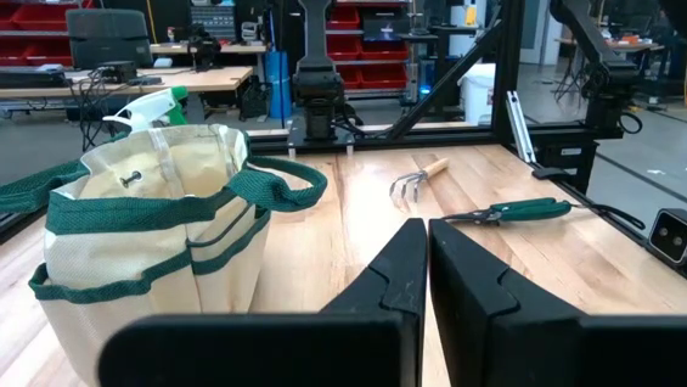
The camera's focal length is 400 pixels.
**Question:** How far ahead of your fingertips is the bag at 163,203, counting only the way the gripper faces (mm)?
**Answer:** 103

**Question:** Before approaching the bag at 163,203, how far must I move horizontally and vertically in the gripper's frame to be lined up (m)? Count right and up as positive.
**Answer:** (-0.139, -0.036)

